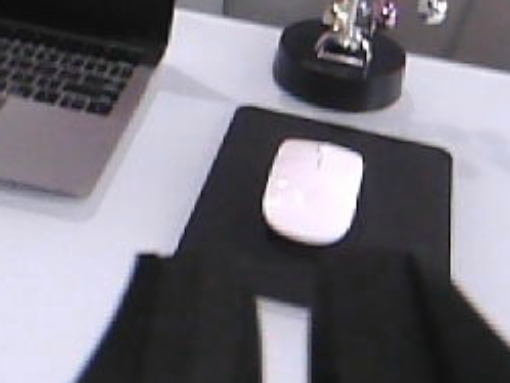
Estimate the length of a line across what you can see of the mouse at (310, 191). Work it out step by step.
True span ~ 5.8 cm
Endpoints: (266, 180), (356, 203)
Apparent span = sqrt((356 - 266)**2 + (203 - 180)**2) = 93 px
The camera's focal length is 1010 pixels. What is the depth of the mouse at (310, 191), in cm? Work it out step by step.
Distance = focal length * true span / apparent span = 1010 * 5.8 / 93 = 63.0 cm
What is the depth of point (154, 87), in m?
0.759
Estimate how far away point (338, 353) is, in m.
0.099
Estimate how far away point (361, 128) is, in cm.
75.9
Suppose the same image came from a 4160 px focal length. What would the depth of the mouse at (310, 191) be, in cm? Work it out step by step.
Distance = focal length * true span / apparent span = 4160 * 5.8 / 93 = 259.4 cm
